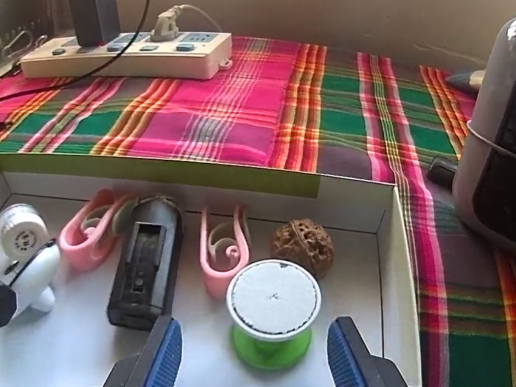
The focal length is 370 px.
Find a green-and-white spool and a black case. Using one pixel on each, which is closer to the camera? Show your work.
Green-and-white spool: pixel (274, 314), depth ≈ 12.7 cm
Black case: pixel (146, 267), depth ≈ 15.5 cm
Depths: 12.7 < 15.5
Closer to the camera: green-and-white spool
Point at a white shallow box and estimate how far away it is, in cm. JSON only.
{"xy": [400, 287], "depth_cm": 14.3}
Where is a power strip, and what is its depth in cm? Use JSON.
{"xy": [127, 56], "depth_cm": 33.1}
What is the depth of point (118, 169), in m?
0.188
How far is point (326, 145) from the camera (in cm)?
25.0
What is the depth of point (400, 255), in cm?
14.7
